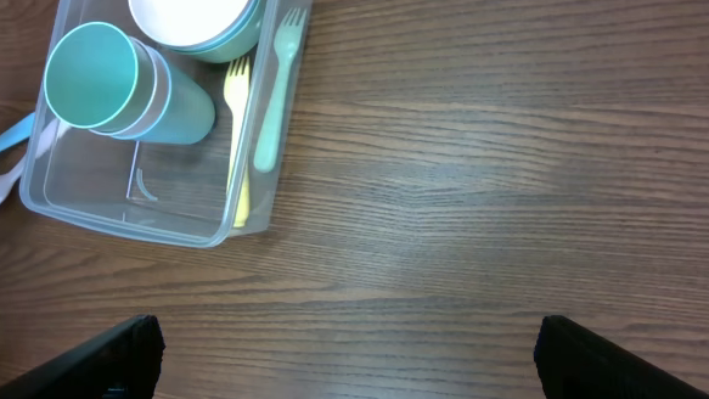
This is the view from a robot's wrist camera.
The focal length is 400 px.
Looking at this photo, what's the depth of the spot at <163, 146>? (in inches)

15.4 inches

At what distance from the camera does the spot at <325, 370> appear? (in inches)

13.4 inches

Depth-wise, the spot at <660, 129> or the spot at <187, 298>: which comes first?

the spot at <660, 129>

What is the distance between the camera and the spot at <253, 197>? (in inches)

12.3 inches

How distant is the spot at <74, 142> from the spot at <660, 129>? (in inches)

18.5 inches

